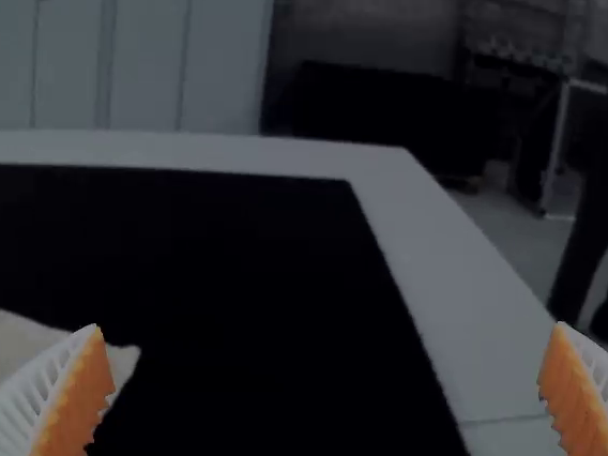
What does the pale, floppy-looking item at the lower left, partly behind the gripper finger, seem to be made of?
Fabric
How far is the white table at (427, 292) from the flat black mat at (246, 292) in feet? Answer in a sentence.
That's roughly 0.7 ft.
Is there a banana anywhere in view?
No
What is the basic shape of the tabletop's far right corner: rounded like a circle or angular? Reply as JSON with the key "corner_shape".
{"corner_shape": "angular"}
